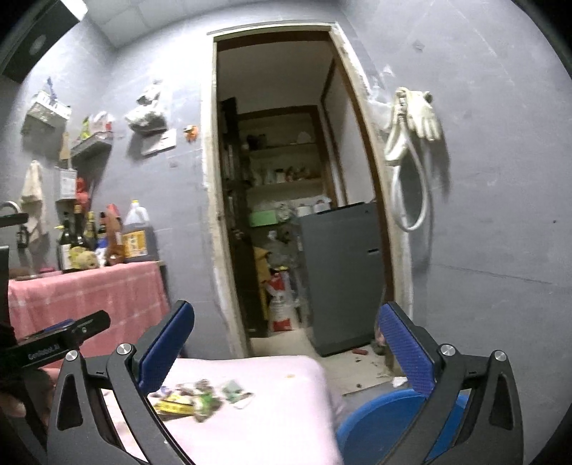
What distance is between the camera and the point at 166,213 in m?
0.769

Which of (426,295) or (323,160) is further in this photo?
(323,160)

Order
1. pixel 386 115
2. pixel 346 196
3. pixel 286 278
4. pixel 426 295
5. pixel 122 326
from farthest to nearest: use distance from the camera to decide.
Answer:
1. pixel 346 196
2. pixel 286 278
3. pixel 426 295
4. pixel 386 115
5. pixel 122 326

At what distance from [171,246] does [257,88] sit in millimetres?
1617

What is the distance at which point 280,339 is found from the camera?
5.005 feet

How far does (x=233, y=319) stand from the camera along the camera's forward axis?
0.789m

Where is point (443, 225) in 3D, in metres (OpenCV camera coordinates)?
(0.583, -0.050, 0.648)

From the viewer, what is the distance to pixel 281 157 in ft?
6.809

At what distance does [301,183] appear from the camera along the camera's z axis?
2071 mm

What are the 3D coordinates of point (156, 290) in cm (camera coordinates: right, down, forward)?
(-43.9, 18.0, 65.2)

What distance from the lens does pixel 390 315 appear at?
95 mm

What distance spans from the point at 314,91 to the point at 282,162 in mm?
807

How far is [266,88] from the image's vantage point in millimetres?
1644

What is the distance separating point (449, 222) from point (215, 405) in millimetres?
841

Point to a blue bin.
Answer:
(383, 422)

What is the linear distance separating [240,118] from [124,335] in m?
2.172

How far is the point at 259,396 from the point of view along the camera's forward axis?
0.970ft

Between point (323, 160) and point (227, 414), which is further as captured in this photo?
point (323, 160)
